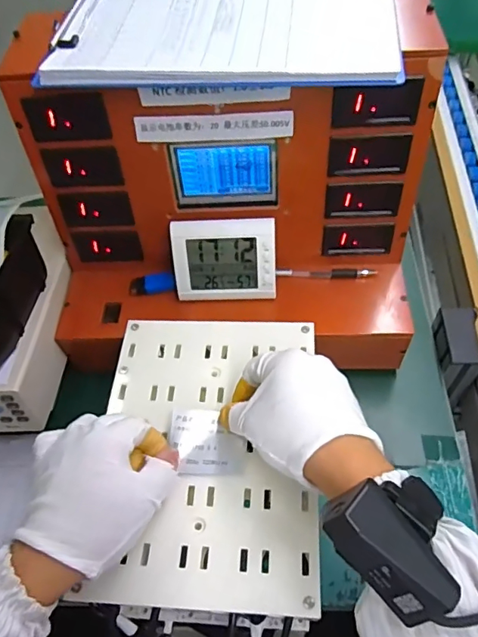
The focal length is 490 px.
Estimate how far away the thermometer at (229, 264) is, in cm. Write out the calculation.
Endpoints: (172, 259), (276, 259)
Physical size: about 11.5 cm
Size in the image = 276 - 172 = 104 px
Depth = focal length * physical size / size in the image = 490 * 11.5 / 104 = 54.2 cm
